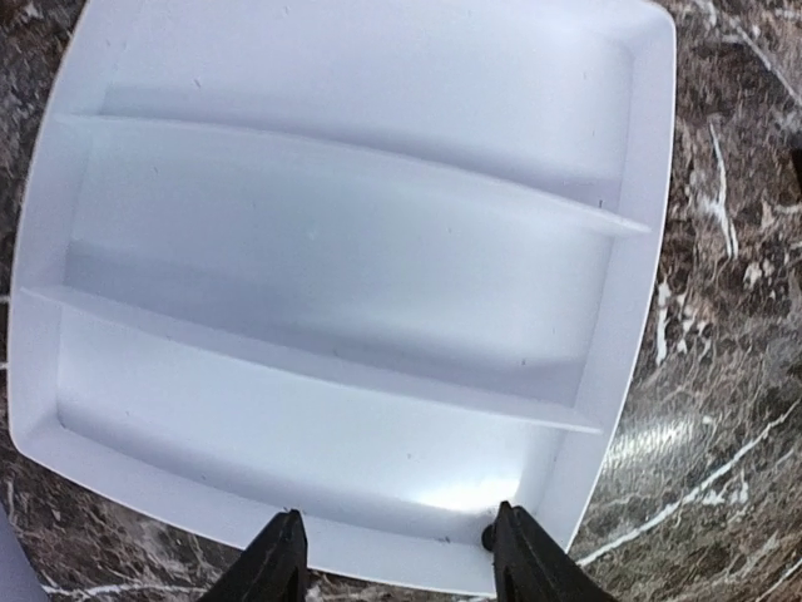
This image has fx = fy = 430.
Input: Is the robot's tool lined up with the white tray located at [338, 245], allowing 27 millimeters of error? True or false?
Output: false
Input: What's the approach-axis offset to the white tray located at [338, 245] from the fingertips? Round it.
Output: About 0.11 meters, forward only.
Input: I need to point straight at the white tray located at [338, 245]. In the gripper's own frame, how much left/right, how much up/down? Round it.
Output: It's 0.02 meters left and 0.04 meters up in the gripper's frame.
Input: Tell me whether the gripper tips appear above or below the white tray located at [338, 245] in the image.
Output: In the image, the gripper tips are below the white tray located at [338, 245].
